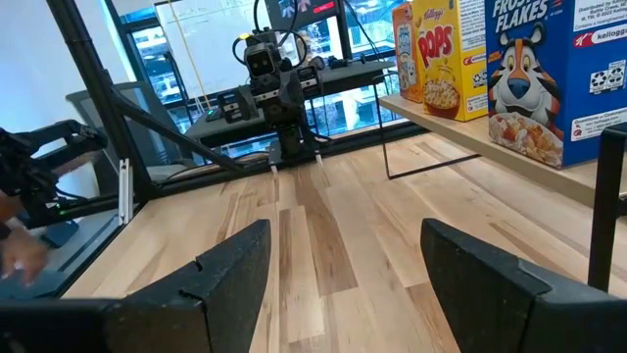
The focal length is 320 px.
* **camera distance the point at column 79, row 179 minus the point at column 350, row 328:** 2147 mm
* **the point at column 95, row 17 depth from viewpoint:** 2923 mm
* **the point at column 85, row 186 depth (from camera):** 2492 mm
* **the point at column 609, row 21 depth estimate:** 153 mm
